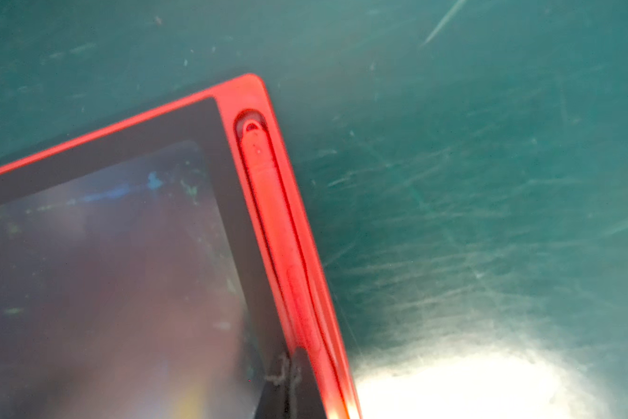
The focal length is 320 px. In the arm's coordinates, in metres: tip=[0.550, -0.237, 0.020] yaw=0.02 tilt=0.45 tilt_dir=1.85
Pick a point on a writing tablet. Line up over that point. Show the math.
Writing tablet: pixel (96, 288)
Going straight down, the gripper lands at: (292, 349)
Error right in the picture ≈ -0.065 m
Error up in the picture ≈ 0.016 m
Picture right, in the arm's axes = (cos(yaw), sin(yaw)) = (cos(0.02), sin(0.02)) = (1.000, 0.020)
Picture up, in the arm's axes = (-sin(yaw), cos(yaw)) = (-0.020, 1.000)
Move = error right * picture right + error up * picture up = -0.065 * (1.000, 0.020) + 0.016 * (-0.020, 1.000) = (-0.065, 0.015) m
Target = tip + move = (0.550, -0.237) + (-0.065, 0.015) = (0.485, -0.222) m
Distance to move = sqrt((-0.065)^2 + 0.015^2) = 0.067 m
Lined up before moving (within 0.02 m)? 0.067 >= 0.02, so no
